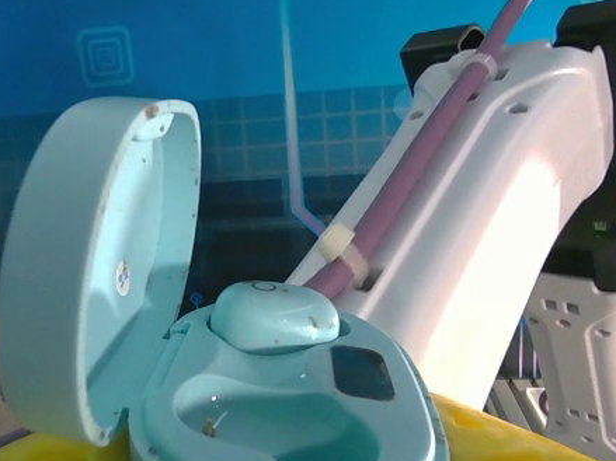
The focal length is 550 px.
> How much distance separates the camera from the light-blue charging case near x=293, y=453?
Roughly 69 mm.
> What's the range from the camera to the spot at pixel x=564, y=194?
Roughly 183 mm.
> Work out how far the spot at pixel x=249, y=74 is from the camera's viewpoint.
Roughly 707 mm.
